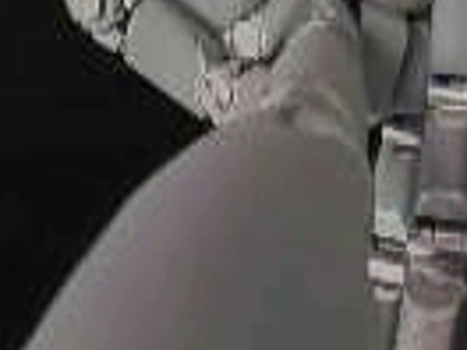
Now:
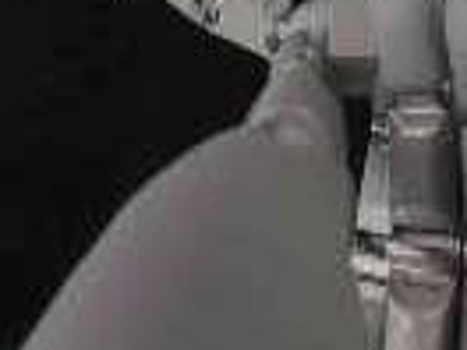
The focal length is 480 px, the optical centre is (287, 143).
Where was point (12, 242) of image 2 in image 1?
[5, 237]
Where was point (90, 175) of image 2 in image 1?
[93, 187]
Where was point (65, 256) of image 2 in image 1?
[57, 263]
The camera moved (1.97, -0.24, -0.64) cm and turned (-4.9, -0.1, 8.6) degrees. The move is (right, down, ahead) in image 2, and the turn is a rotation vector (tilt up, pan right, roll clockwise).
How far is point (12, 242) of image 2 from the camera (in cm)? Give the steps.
Match in image 1: (5, 237)
Lens distortion: too large to triangulate
Depth ≈ 78.7 cm
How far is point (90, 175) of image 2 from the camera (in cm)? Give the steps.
Match in image 1: (93, 187)
Lens distortion: too large to triangulate
Depth ≈ 82.5 cm
